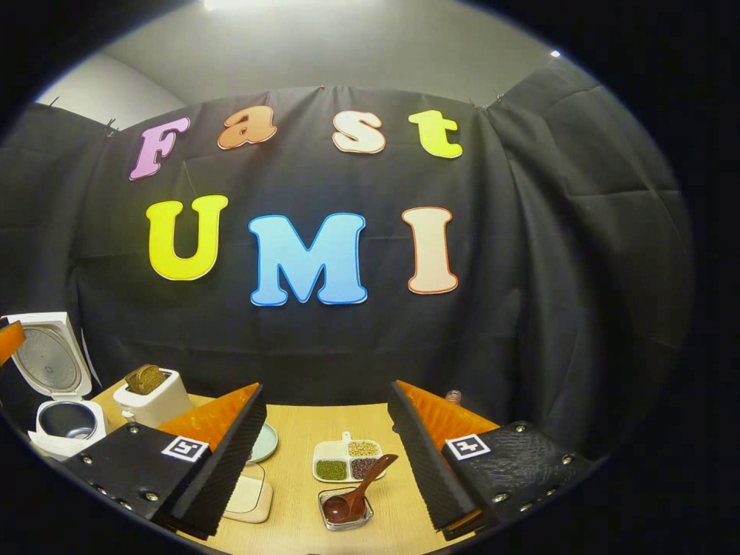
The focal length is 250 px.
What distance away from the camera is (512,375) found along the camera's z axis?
69.8 centimetres

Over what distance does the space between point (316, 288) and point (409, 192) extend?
459mm

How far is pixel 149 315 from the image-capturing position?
0.584m

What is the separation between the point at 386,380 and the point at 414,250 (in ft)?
1.539

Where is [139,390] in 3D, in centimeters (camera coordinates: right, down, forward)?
(-51.5, 30.5, 31.9)

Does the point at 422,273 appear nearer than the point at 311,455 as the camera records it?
No

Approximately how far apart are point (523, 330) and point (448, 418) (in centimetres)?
77.8

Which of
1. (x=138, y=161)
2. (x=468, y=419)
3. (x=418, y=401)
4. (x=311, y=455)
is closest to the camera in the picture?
(x=468, y=419)

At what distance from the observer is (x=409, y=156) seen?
2.510 ft

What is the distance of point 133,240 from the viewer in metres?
0.555

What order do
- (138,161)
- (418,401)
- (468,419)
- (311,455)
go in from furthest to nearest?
(138,161) → (311,455) → (418,401) → (468,419)

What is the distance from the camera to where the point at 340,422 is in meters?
0.559

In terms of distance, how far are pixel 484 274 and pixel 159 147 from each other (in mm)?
1315

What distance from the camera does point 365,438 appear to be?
48.8 centimetres

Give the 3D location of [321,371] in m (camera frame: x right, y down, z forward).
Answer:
(-0.139, 0.332, 0.699)

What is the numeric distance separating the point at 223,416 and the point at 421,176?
0.861m

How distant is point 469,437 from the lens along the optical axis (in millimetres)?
71

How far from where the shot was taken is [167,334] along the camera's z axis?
603 millimetres

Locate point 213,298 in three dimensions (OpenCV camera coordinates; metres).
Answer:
(-0.481, 0.074, 0.648)

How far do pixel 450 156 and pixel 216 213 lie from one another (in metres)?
0.857

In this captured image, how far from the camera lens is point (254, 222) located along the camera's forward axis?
2.219ft

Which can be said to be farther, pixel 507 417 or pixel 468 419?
pixel 507 417

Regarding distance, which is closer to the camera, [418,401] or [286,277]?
[418,401]
